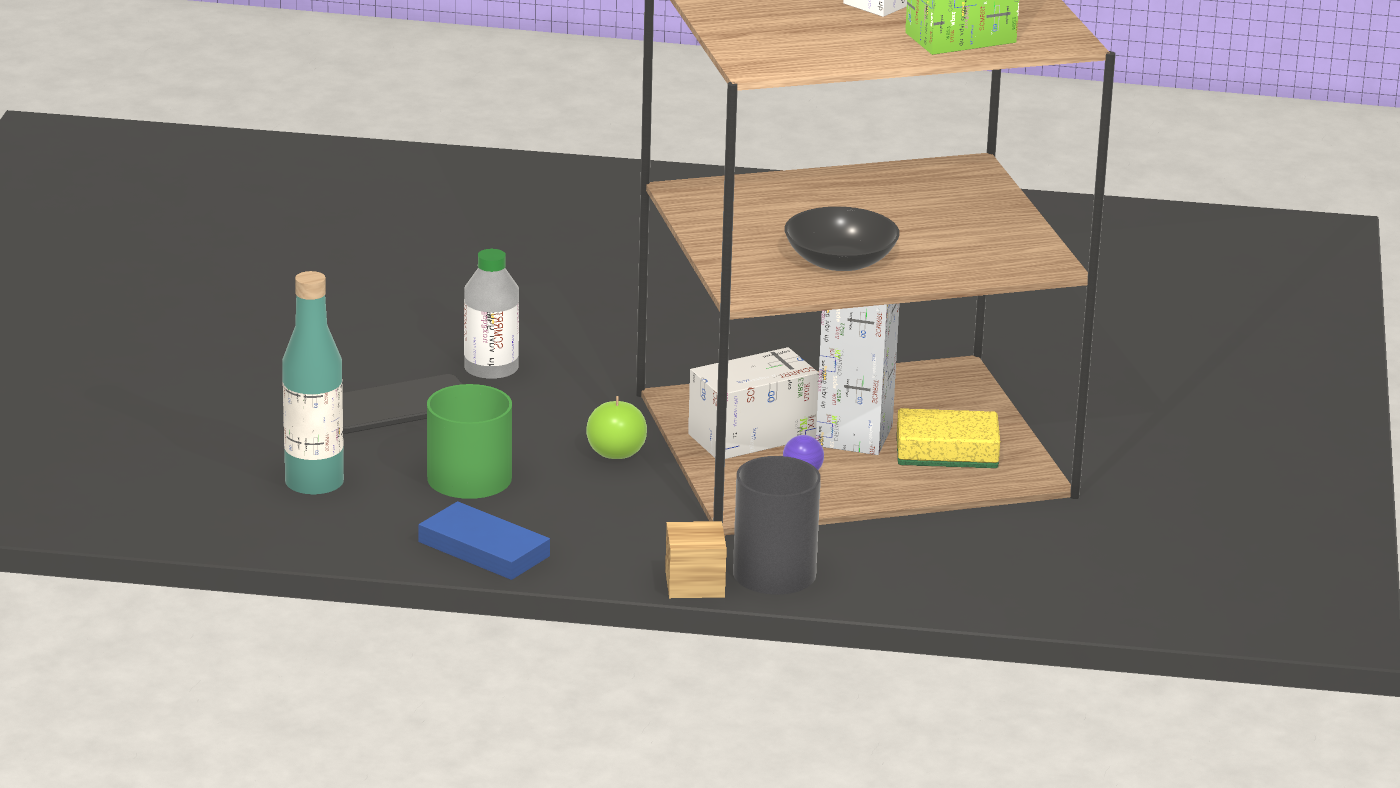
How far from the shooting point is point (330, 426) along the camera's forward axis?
4.006 metres

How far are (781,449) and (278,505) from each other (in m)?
0.529

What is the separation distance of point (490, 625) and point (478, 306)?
1335mm

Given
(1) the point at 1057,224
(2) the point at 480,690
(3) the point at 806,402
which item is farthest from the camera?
(2) the point at 480,690

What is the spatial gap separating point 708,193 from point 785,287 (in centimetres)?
23.2

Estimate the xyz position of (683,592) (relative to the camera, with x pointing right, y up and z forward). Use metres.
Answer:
(-0.016, -0.194, 3.867)

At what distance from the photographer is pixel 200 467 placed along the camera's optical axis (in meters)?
4.079

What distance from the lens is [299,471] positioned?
402.6 centimetres

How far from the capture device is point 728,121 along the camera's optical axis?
12.356ft

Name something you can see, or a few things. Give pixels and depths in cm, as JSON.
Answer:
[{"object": "box", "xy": [857, 377], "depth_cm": 409.0}]

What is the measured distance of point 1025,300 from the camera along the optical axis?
4478mm

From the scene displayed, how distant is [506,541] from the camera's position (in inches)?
154.18

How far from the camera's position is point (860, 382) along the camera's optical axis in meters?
4.092

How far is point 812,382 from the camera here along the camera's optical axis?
412.1cm

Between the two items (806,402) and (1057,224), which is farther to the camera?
(1057,224)

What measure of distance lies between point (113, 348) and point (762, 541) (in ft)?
2.814

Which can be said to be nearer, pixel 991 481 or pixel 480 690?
pixel 991 481

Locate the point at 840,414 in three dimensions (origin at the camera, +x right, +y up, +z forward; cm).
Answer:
(14.6, -2.1, 411.5)
